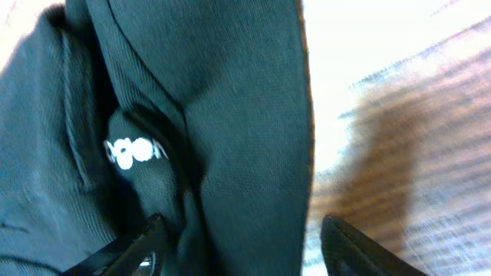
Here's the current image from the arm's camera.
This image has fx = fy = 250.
gripper move toward the garment at [193, 61]:
left: 19 millimeters / up: 58 millimeters / forward: 26 millimeters
